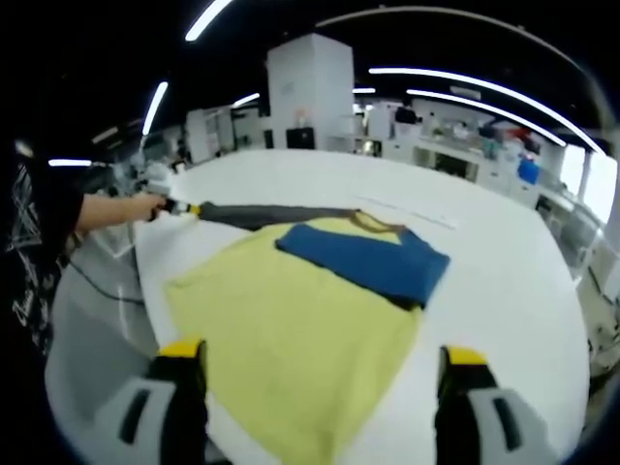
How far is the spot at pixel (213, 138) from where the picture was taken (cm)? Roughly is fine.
424
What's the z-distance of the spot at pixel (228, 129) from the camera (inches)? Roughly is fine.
170
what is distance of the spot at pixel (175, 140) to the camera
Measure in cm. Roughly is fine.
356
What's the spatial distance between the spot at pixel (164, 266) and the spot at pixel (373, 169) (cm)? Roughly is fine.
79
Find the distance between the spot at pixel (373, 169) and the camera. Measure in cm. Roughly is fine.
77
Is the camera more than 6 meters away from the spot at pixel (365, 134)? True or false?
False.
